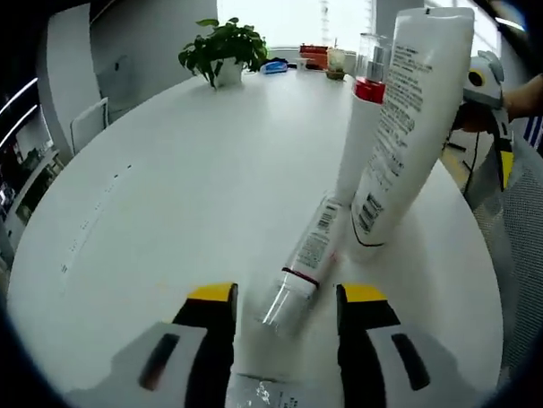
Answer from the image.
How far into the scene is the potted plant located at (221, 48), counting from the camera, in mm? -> I'd estimate 506 millimetres.
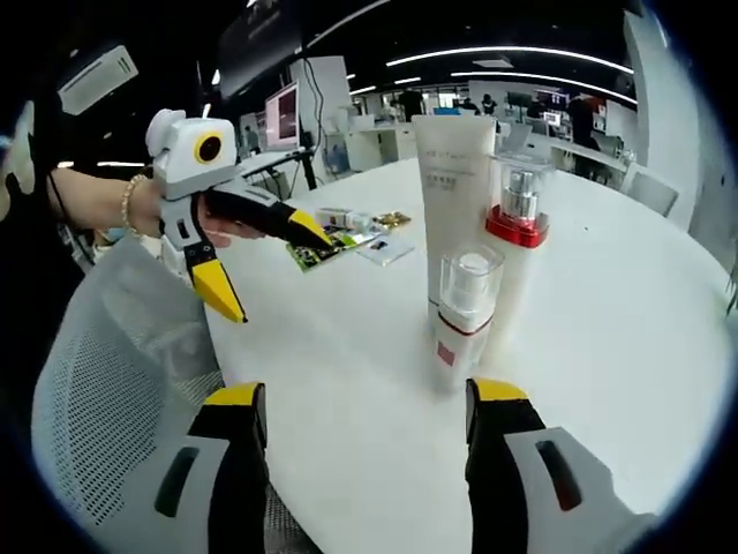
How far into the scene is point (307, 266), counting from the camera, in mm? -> I'd estimate 362 millimetres.
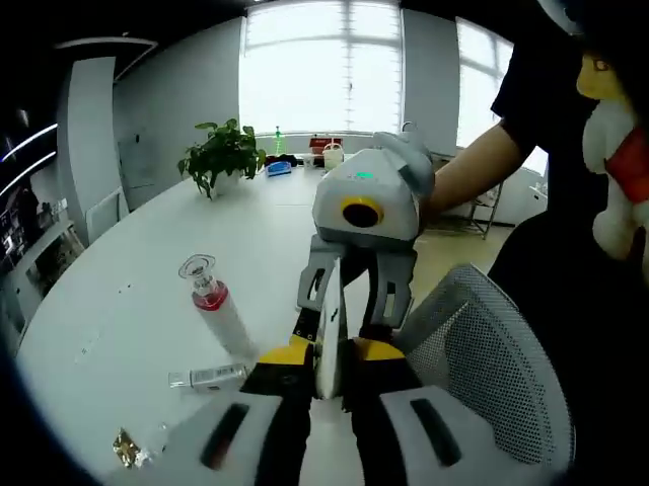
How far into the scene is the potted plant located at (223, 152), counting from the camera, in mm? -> I'd estimate 719 millimetres.
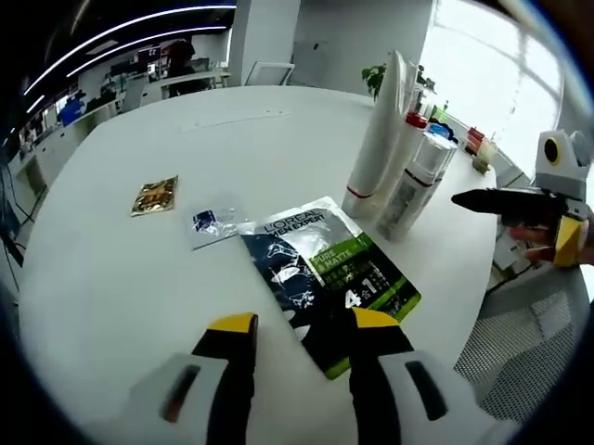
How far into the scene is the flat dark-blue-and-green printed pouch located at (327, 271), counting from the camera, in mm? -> I'd estimate 168 millimetres.
